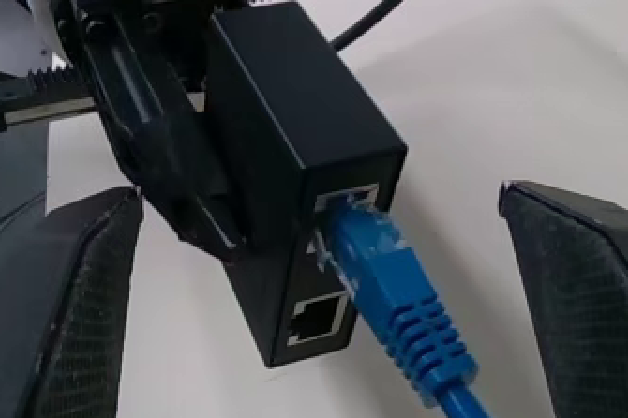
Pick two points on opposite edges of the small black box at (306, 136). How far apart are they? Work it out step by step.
Physical span ≈ 7.2 cm
Endpoints: (289, 2), (335, 350)
Span in the image = √((335 − 289)² + (350 − 2)²) = 351 px
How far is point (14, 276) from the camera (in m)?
0.074
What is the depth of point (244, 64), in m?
0.134
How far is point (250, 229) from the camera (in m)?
0.141
